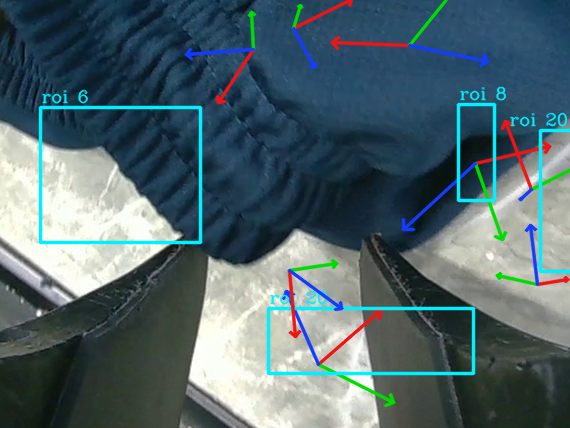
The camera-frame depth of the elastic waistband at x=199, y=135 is 113 millimeters.
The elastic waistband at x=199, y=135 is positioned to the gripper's left.
